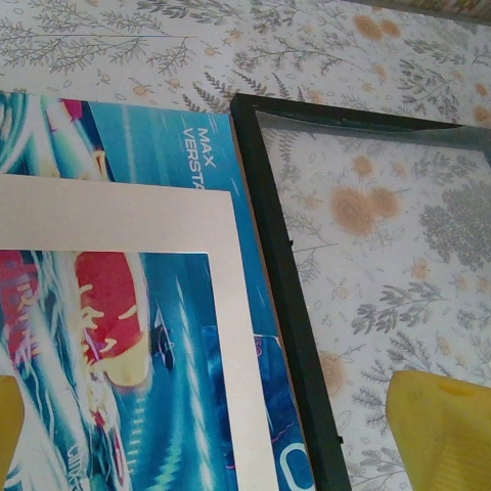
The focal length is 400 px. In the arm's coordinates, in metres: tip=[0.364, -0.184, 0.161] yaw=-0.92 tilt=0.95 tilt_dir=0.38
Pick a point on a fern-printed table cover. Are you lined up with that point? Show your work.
Fern-printed table cover: pixel (403, 229)
Spot straight below the gripper: (111, 419)
Gap right in the picture: about 0.244 m
Gap up in the picture: about 0.156 m
Picture right, in the arm's axes = (cos(yaw), sin(yaw)) = (cos(-0.92), sin(-0.92)) = (0.606, -0.796)
Picture up, in the arm's axes = (-sin(yaw), cos(yaw)) = (0.796, 0.606)
Move = gap right * picture right + gap up * picture up = 0.244 * (0.606, -0.796) + 0.156 * (0.796, 0.606) = (0.272, -0.100) m
Target = tip + move = (0.364, -0.184) + (0.272, -0.100) = (0.636, -0.284) m
Distance to move = sqrt(0.272^2 + (-0.100)^2) = 0.290 m
Lined up (within 0.02 m)? 0.290 >= 0.02, so no
